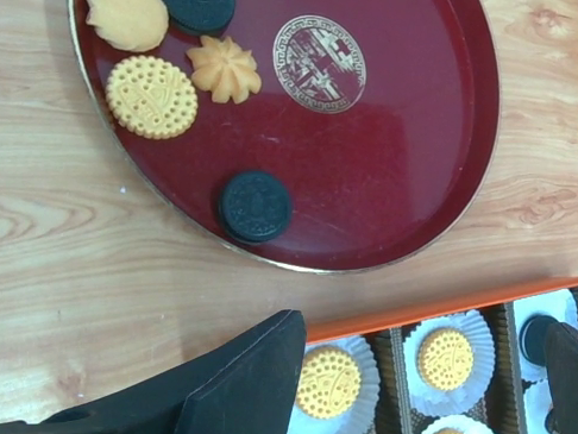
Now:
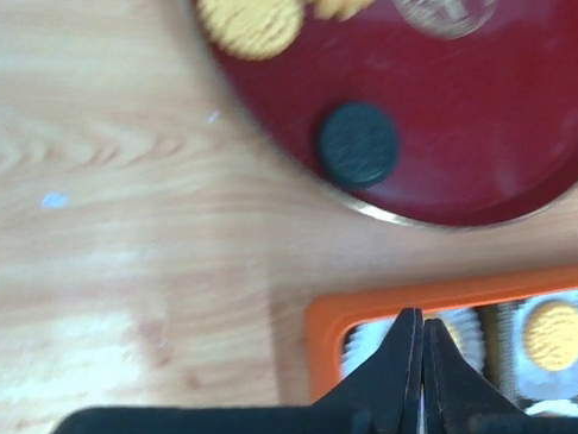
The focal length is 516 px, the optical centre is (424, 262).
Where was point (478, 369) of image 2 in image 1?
[376, 391]
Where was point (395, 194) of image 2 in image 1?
[291, 246]
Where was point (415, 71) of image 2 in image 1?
[302, 142]
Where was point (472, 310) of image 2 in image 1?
[368, 340]
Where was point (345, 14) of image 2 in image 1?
[239, 98]
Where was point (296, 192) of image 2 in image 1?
[202, 249]
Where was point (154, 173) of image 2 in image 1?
[68, 241]
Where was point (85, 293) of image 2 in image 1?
[3, 354]
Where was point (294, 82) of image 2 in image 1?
[195, 157]
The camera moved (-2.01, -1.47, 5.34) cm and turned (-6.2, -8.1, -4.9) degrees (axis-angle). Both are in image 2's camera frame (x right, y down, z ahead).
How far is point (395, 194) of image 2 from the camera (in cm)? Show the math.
In image 1: (291, 246)
Lens distortion: small
With the camera's turn undone = (291, 246) rotated by (6.2, 8.1, 4.9) degrees = (370, 183)
Parallax in x = 370 - 395 = -25 px
Pixels from centre = 370 - 424 = -54 px
Depth = (focal length * move right - pixels from centre * move ahead) / parallax = (516 * (-2.01) - (-54) * 5.34) / (-25) = (-1037.16 - (-288.36)) / (-25) = -748.8 / (-25) = 30.0 cm
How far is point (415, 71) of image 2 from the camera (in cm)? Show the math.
In image 1: (302, 142)
Lens distortion: small
With the camera's turn undone = (302, 142) rotated by (6.2, 8.1, 4.9) degrees = (387, 78)
Parallax in x = 387 - 415 = -28 px
Pixels from centre = 387 - 424 = -37 px
Depth = (focal length * move right - pixels from centre * move ahead) / parallax = (516 * (-2.01) - (-37) * 5.34) / (-28) = (-1037.16 - (-197.58)) / (-28) = -839.58 / (-28) = 30.0 cm
